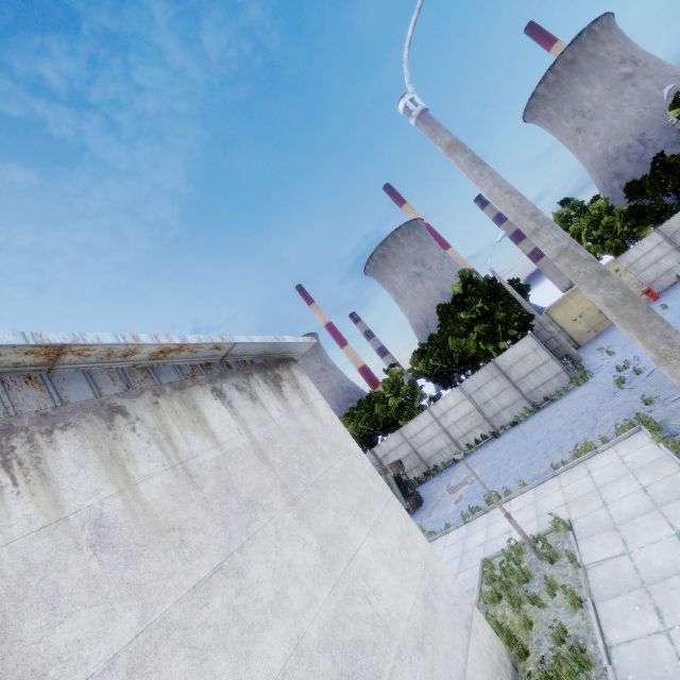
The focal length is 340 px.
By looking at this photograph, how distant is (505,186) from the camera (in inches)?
180

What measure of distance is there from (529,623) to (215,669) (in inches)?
284

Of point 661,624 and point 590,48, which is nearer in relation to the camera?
point 661,624

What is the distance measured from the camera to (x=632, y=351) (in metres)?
18.1

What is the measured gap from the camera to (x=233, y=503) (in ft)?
16.2

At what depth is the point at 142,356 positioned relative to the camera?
521cm

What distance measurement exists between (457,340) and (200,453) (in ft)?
76.7

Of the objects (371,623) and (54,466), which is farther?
(371,623)

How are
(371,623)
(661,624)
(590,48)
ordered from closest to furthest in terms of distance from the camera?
(371,623) < (661,624) < (590,48)

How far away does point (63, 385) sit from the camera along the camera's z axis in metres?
4.40

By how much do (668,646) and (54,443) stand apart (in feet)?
30.7

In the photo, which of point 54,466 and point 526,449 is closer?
point 54,466

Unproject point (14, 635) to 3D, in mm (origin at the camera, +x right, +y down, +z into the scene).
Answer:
(-2709, 2461, 2828)

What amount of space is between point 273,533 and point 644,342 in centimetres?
551

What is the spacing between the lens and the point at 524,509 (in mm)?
11766

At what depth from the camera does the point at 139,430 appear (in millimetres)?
4699

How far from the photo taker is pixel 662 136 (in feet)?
233

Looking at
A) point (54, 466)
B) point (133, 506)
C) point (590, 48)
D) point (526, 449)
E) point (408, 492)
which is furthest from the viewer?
point (590, 48)

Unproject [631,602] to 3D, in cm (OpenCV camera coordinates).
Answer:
(547, 493, 638)

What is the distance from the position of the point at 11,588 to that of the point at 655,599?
31.1 feet

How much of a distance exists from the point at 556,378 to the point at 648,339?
1908cm

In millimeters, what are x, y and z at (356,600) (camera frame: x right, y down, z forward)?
(255, 4046, 5273)

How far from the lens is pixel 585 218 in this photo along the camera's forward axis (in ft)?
109
